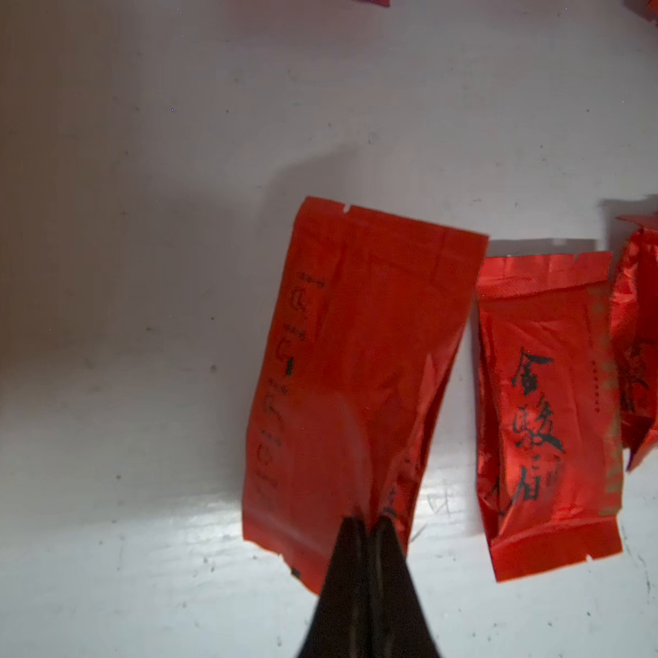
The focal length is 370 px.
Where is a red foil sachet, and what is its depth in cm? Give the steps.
Position in the image: (547, 417)
Edge pixels: (539, 255), (554, 567)
Span in the image = √((554 − 539)² + (567 − 255)²) = 312 px
Physical span ≈ 10.5 cm
Distance = focal length × physical span / span in the image = 370 × 10.5 / 312 = 12.5 cm
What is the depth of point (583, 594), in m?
0.150
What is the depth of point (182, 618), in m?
0.122
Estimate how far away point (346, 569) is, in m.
0.074
